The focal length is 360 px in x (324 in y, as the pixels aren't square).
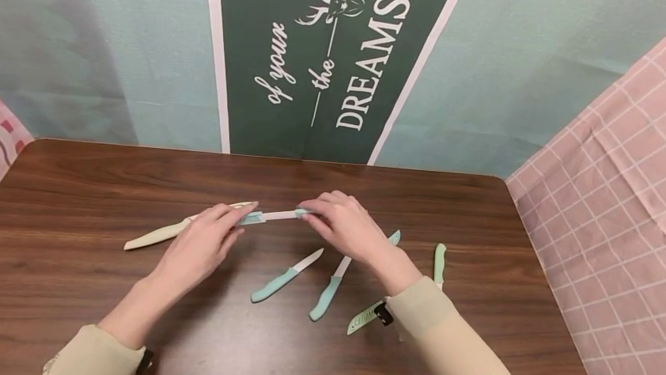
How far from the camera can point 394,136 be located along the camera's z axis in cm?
72.7

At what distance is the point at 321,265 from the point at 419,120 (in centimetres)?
34.9

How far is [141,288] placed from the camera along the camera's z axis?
1.403 ft

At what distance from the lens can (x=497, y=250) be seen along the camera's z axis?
0.735 m

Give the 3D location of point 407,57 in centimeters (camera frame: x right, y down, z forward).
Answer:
(11.7, -22.5, 55.7)

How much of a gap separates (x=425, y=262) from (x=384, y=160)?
251mm

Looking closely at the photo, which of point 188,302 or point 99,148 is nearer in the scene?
point 188,302

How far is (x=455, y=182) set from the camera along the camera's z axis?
82.6cm

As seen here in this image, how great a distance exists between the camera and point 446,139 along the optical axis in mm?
742

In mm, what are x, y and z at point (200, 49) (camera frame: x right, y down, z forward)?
(-195, -226, 527)

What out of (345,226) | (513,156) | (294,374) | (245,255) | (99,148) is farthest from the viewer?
(513,156)

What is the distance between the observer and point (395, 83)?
1.980 ft

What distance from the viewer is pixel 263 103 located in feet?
2.055

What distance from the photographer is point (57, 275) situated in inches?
21.92

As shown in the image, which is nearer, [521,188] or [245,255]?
[245,255]

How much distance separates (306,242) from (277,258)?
59mm

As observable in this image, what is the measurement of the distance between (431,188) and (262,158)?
0.374m

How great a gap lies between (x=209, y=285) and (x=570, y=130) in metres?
0.719

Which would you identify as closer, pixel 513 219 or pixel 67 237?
pixel 67 237

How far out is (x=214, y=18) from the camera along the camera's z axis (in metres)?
0.483

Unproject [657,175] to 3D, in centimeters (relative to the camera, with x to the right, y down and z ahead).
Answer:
(48.8, -1.9, 54.1)

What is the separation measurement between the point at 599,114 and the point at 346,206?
505mm

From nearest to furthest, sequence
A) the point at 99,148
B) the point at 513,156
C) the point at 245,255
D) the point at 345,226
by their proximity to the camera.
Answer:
the point at 345,226
the point at 245,255
the point at 99,148
the point at 513,156
